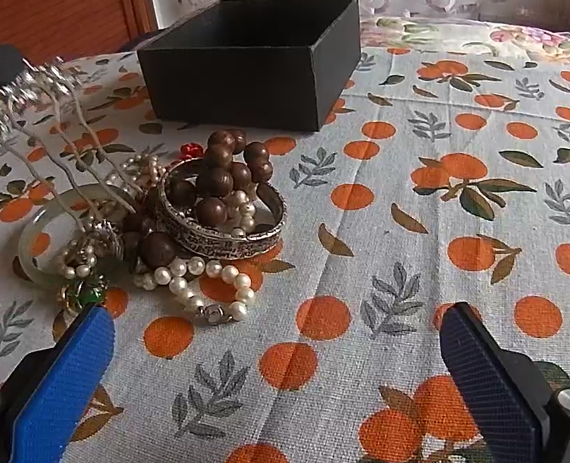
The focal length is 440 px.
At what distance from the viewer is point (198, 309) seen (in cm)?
17.5

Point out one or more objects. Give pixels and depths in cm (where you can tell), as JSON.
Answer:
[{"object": "pale green jade bangle", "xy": [46, 233]}, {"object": "white pearl strand", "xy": [202, 286]}, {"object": "orange-patterned white cloth", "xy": [527, 209], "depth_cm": 19.3}, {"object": "open black square box", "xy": [255, 61], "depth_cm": 24.0}, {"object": "brown wooden bead string", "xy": [219, 173]}, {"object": "engraved silver cuff bracelet", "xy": [223, 233]}]

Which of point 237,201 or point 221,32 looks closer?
point 237,201

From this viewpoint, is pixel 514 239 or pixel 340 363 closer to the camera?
pixel 340 363

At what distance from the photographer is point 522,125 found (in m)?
0.248

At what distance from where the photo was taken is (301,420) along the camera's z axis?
0.447ft

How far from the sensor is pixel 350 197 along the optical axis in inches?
8.53

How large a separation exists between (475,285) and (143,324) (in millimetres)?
138

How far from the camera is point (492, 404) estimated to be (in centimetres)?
8.0

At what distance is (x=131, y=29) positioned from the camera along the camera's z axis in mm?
1298

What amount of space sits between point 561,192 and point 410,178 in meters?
0.085

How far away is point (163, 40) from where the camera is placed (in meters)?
0.285

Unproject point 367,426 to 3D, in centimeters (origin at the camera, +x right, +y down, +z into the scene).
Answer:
(2.7, 6.5, 13.2)

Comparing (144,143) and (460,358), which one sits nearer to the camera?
(460,358)

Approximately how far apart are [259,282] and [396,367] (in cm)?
6.8

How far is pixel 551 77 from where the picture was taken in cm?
29.2

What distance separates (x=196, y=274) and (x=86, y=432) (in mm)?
83

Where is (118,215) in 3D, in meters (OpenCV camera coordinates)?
(-0.090, -0.008, 0.225)
